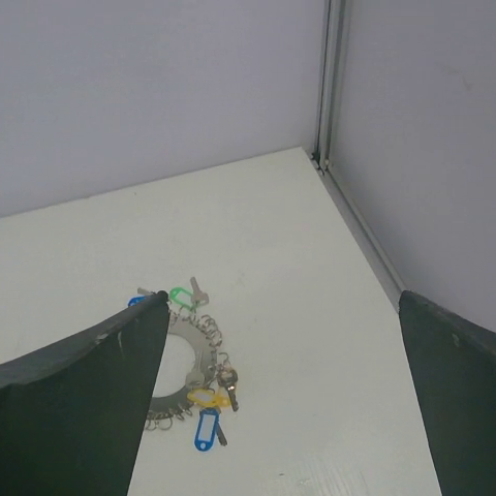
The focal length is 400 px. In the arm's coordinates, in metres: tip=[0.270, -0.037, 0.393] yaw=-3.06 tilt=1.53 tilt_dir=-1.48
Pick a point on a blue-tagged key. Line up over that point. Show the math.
Blue-tagged key: at (208, 424)
Where the gripper would land: (286, 472)
Offset right in the image ~ -0.093 m
Offset up in the image ~ 0.051 m
Image right, in the arm's axes = (cos(yaw), sin(yaw)) = (cos(-3.06), sin(-3.06)) = (-0.997, -0.082)
Image up, in the arm's axes = (-sin(yaw), cos(yaw)) = (0.082, -0.997)
Move = offset right * image right + offset up * image up = -0.093 * (-0.997, -0.082) + 0.051 * (0.082, -0.997) = (0.097, -0.043) m
Goal = tip + move = (0.270, -0.037) + (0.097, -0.043) = (0.367, -0.080) m
Distance to move = sqrt(0.097**2 + (-0.043)**2) = 0.106 m
Lined up before moving (within 0.02 m)? 0.106 >= 0.02, so no
